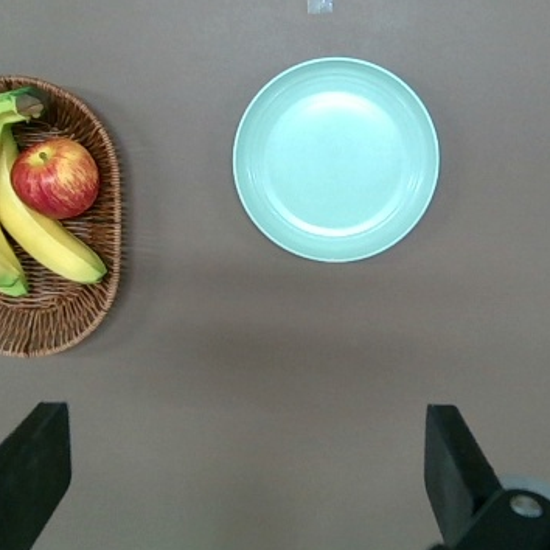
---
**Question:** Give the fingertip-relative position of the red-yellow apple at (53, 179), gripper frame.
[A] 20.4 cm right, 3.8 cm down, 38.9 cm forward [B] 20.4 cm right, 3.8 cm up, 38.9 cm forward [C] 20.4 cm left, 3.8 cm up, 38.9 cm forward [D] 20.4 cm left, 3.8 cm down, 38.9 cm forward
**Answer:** [C]

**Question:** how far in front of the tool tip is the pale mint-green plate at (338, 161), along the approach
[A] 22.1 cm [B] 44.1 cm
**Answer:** [B]

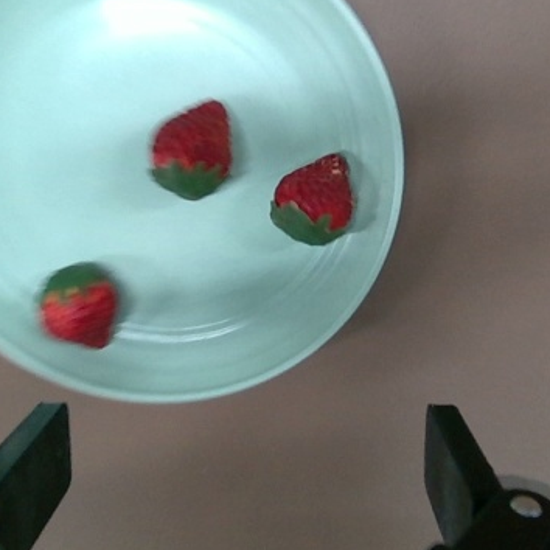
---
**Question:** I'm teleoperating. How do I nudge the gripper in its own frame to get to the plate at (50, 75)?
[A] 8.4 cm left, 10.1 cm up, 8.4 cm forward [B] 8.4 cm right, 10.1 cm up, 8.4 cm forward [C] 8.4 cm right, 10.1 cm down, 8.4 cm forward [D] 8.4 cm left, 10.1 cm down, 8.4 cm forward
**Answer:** [A]

